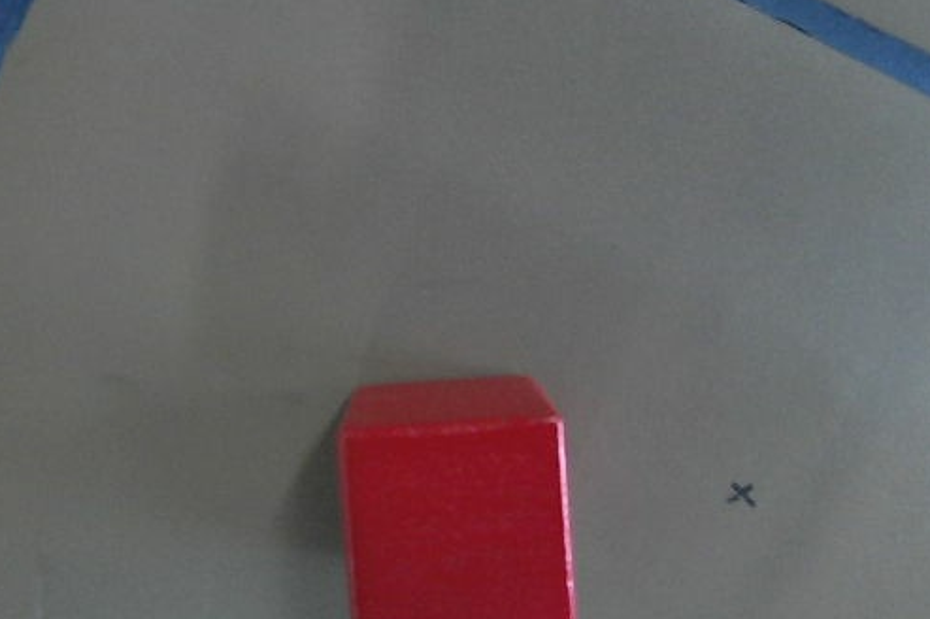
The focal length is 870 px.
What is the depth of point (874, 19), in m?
0.22
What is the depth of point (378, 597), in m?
0.18
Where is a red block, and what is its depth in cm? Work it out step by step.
Location: (455, 463)
Edge pixels: (345, 517), (567, 502)
Size in pixels = √((567 - 345)² + (517 - 502)²) = 223 px
Real size ≈ 4.6 cm
Distance from the camera = focal length · real size / size in pixels = 870 · 4.6 / 223 = 17.9 cm
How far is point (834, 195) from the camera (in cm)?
22.6
